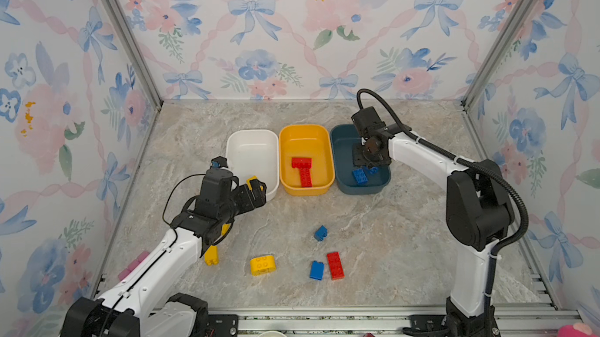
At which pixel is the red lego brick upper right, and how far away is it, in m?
(297, 162), 1.022 m
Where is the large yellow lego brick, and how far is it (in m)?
(265, 264), 0.821 m
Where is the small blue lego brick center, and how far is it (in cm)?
(322, 232), 89.0 cm
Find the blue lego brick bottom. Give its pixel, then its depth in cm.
(316, 272), 83.6 cm
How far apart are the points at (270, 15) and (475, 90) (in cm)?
79.1
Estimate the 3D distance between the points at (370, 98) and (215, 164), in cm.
72.1
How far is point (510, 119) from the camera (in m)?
1.04
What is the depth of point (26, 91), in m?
0.64
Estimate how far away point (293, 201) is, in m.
0.97
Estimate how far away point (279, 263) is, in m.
0.86
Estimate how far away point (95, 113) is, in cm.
88.5
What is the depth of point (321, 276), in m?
0.83
